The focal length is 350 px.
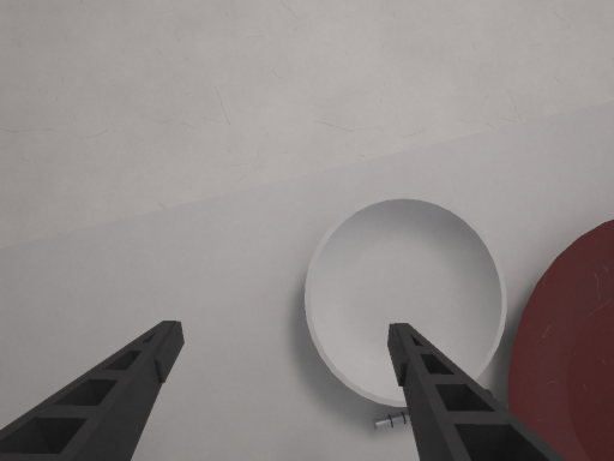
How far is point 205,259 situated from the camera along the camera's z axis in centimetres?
19.8

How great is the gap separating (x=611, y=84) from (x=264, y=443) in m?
0.321

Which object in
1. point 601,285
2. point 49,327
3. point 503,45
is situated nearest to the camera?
point 49,327

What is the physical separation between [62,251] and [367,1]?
0.773 ft

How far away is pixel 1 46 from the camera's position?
0.651ft

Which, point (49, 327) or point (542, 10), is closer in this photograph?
point (49, 327)

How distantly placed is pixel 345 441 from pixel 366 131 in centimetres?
18.0

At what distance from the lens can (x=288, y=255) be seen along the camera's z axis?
0.204 metres

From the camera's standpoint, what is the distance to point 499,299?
7.69 inches

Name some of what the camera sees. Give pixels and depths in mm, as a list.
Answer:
- bowl [403, 282]: 206 mm

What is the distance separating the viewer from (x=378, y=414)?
0.201m

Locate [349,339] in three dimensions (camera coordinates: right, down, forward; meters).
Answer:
(0.024, 0.060, 0.197)

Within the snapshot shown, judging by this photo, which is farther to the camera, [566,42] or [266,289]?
[566,42]

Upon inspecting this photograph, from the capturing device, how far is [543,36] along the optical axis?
241mm

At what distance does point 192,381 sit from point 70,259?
0.303 ft

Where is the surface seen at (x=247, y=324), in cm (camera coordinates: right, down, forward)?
(-3.3, 5.2, 19.7)

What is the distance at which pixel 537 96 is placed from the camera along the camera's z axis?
23.6cm

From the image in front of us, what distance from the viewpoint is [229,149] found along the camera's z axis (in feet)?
0.680
